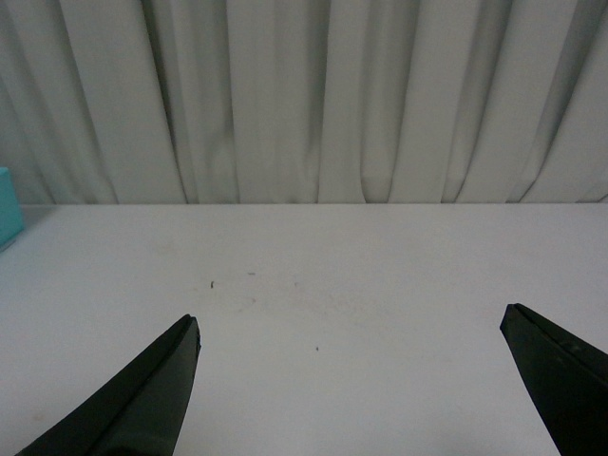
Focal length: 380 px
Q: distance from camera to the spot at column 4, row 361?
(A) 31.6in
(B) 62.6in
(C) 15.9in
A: C
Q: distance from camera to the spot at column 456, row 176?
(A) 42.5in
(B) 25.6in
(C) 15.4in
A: B
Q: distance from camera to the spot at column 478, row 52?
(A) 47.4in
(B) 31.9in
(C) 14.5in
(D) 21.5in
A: D
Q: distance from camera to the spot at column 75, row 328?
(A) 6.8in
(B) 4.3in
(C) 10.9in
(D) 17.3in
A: D
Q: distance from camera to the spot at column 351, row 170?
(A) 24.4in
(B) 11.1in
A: A
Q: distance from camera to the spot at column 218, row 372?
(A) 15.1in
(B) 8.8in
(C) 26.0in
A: A
